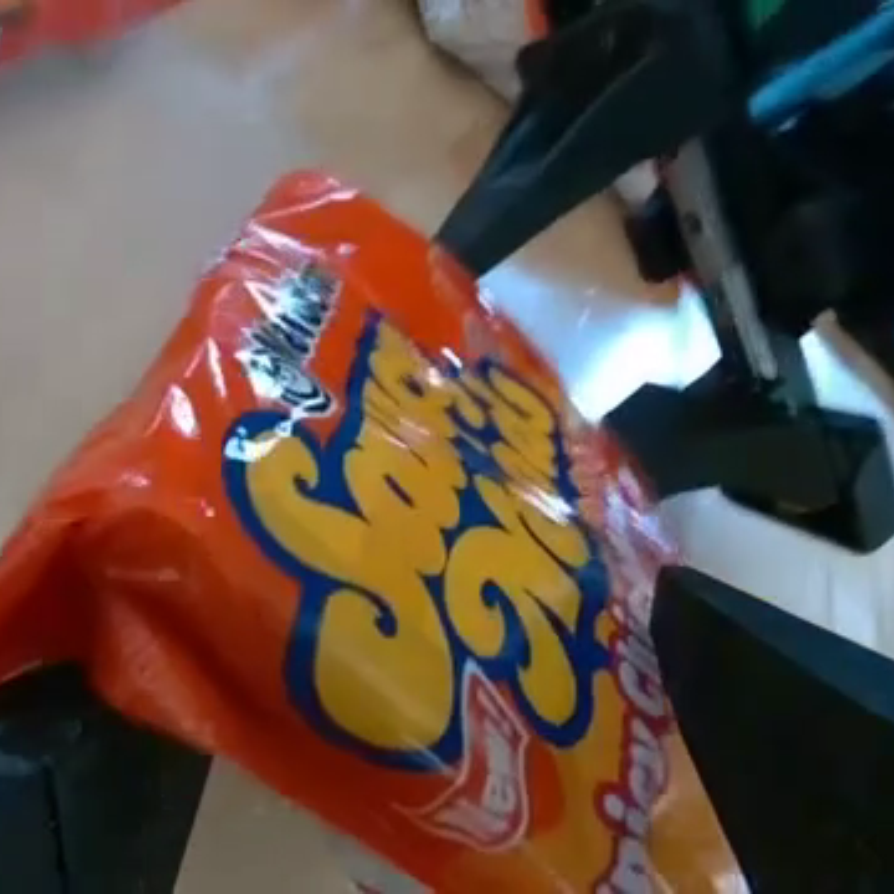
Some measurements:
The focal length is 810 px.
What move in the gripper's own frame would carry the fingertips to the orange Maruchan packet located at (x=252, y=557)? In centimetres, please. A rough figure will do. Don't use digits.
Left: two centimetres, up: two centimetres, back: three centimetres

